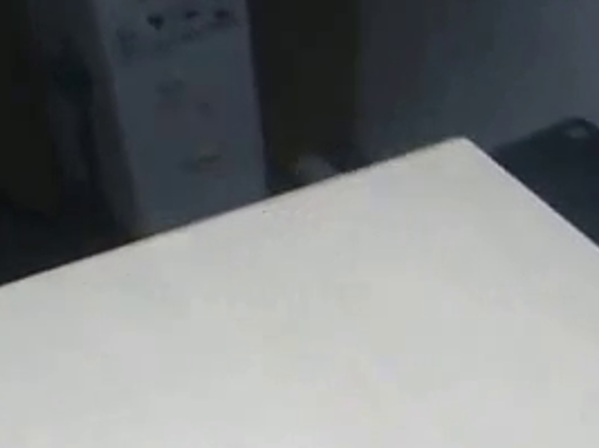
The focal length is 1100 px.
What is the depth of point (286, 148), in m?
1.893
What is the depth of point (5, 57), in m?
1.786
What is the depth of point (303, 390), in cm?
66.1
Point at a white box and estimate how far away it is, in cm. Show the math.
Position in the image: (162, 45)
Opposite edges: (97, 62), (250, 38)
Size in pixels = √((250 − 97)² + (62 − 38)²) = 155 px
Physical size ≈ 21.9 cm
Depth = focal length × physical size ÷ size in pixels = 1100 × 21.9 ÷ 155 = 155.4 cm
